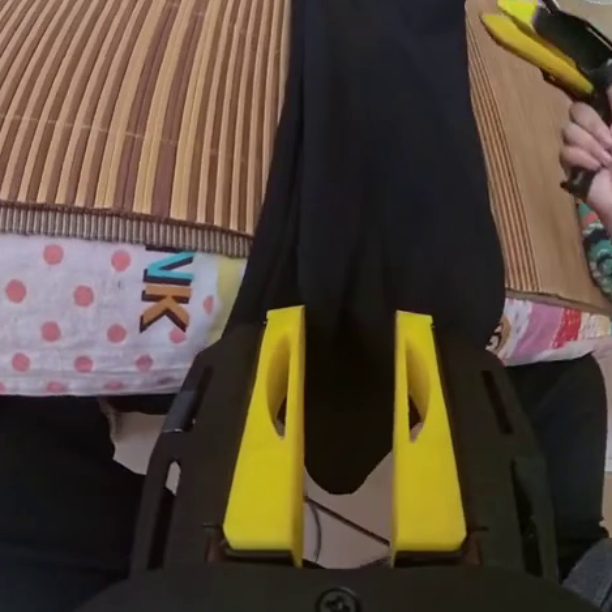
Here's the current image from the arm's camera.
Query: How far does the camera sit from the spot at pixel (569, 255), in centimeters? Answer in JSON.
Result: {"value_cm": 51.0}
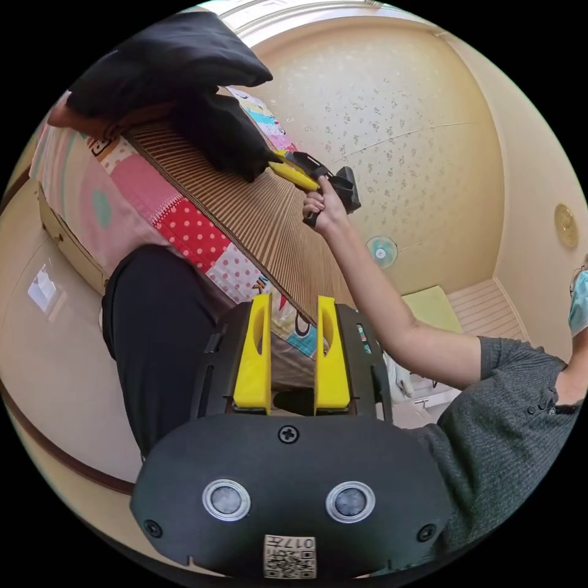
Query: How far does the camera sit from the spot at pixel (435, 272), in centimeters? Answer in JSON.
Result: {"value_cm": 224.1}
